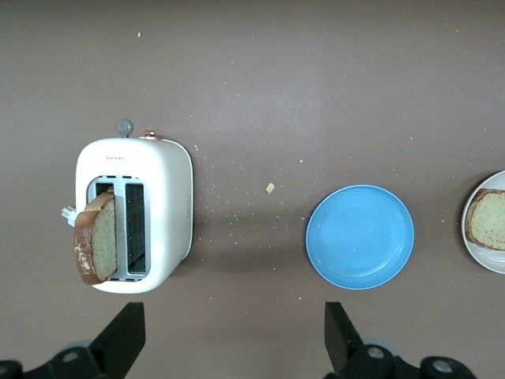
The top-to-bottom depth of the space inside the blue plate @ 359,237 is 0.017 m.
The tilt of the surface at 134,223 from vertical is 1 degree.
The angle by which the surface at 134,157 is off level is 11 degrees.
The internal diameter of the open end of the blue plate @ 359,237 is 0.185 m.
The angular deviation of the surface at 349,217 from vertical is 89 degrees.
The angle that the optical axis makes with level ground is 83 degrees.
